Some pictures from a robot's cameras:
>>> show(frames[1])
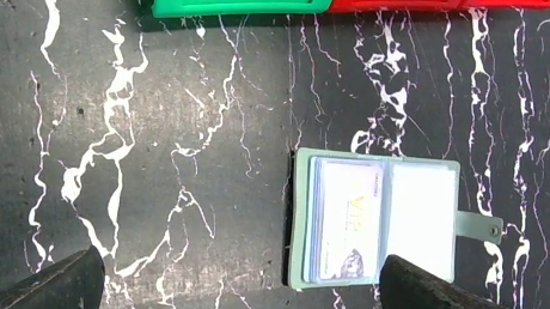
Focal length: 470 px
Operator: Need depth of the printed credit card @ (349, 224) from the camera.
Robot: 0.354 metres
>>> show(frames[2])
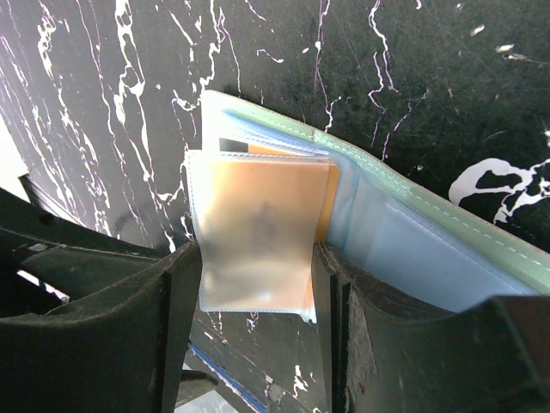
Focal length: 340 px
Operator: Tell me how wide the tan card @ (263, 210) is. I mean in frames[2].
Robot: 0.050 metres
